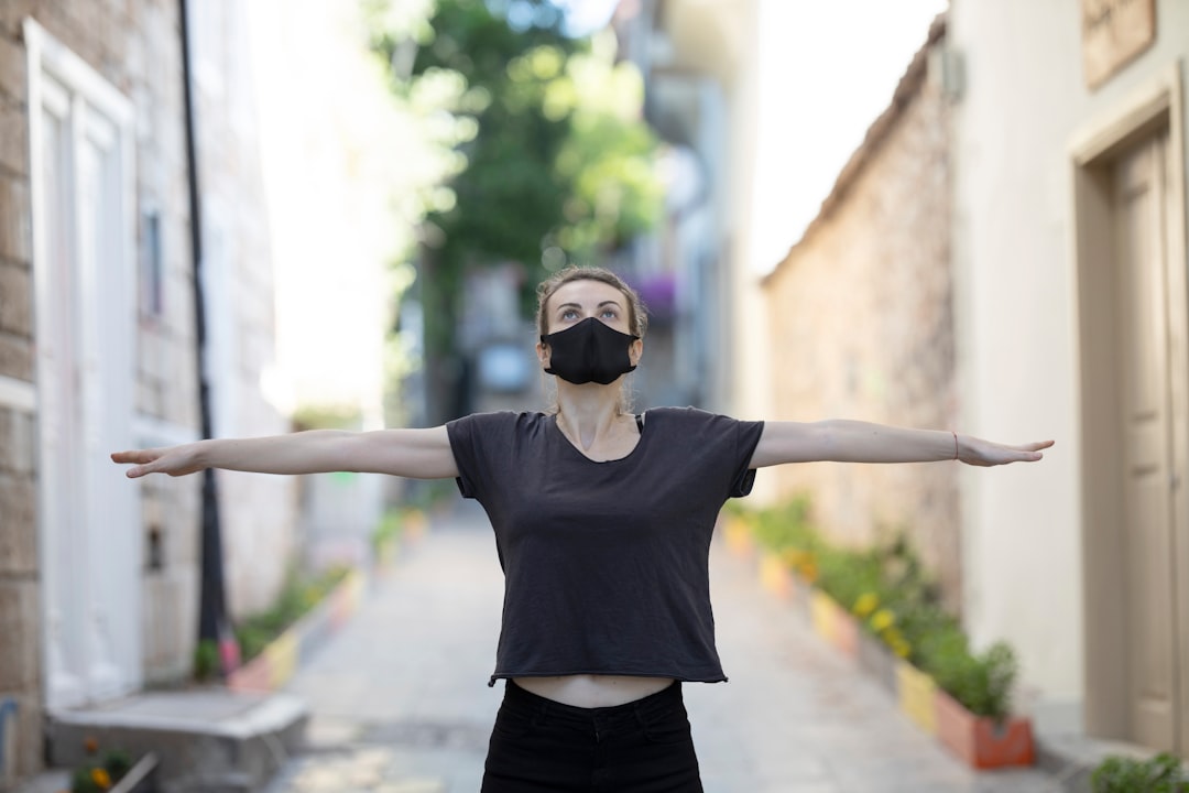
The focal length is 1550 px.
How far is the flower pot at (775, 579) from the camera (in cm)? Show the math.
Endpoints: (770, 554), (780, 598)
True size ~ 37.1 cm
Size in the image = sqrt((780 - 770)**2 + (598 - 554)**2) = 45 px
Distance = focal length * true size / size in the image = 1550 * 37.1 / 45 = 1277.9 cm
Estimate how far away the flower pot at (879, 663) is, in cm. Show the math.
Endpoints: (857, 630), (894, 697)
True size ~ 43.9 cm
Size in the image = sqrt((894 - 857)**2 + (697 - 630)**2) = 77 px
Distance = focal length * true size / size in the image = 1550 * 43.9 / 77 = 883.7 cm
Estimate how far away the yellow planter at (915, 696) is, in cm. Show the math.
Endpoints: (898, 660), (935, 733)
True size ~ 41.2 cm
Size in the image = sqrt((935 - 898)**2 + (733 - 660)**2) = 82 px
Distance = focal length * true size / size in the image = 1550 * 41.2 / 82 = 778.8 cm
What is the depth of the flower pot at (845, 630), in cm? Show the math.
Endpoints: (837, 604), (856, 657)
True size ~ 35.6 cm
Size in the image = sqrt((856 - 837)**2 + (657 - 604)**2) = 56 px
Distance = focal length * true size / size in the image = 1550 * 35.6 / 56 = 985.4 cm
